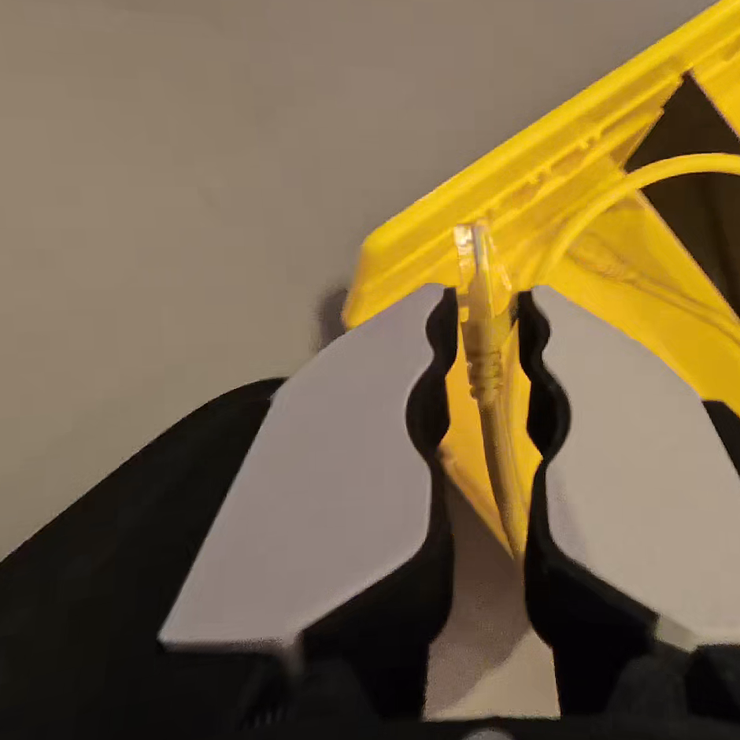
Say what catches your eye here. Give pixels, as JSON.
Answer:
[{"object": "yellow ethernet cord", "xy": [482, 334]}]

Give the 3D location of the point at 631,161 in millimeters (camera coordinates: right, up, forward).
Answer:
(121, 96, 267)

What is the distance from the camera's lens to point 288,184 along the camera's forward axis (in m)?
0.284

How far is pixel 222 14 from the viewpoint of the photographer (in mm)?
292

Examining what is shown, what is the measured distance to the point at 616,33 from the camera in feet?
0.952

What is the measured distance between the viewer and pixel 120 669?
6.9 cm

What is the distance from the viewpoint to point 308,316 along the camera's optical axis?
27.8 cm

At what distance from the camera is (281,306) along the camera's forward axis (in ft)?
0.915

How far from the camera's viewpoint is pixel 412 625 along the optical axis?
7.5 centimetres

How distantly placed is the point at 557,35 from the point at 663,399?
26.8cm

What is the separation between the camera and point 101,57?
290 mm

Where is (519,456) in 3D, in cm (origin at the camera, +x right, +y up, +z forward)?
(6.4, -3.5, 25.8)

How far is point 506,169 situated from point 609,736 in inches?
6.40
